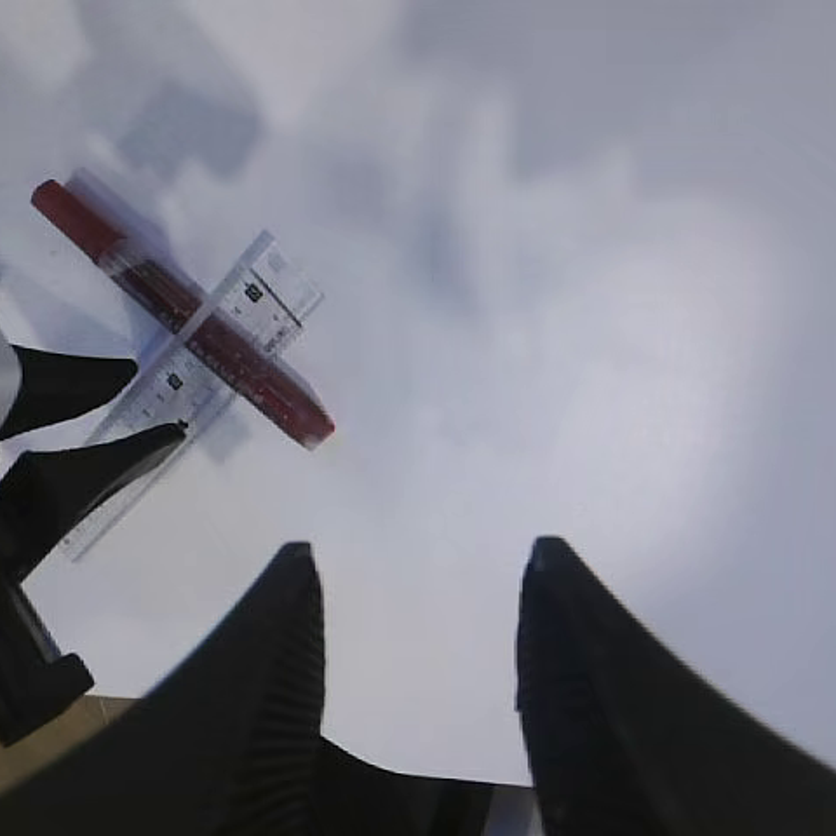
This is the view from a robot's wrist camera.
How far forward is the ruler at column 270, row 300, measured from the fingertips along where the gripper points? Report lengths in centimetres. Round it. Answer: 18
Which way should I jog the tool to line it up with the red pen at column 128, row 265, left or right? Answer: left
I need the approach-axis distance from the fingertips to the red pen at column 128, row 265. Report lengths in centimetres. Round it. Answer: 19
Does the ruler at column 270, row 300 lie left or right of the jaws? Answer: left
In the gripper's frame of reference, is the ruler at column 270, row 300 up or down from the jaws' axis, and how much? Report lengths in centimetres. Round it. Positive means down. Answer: 2
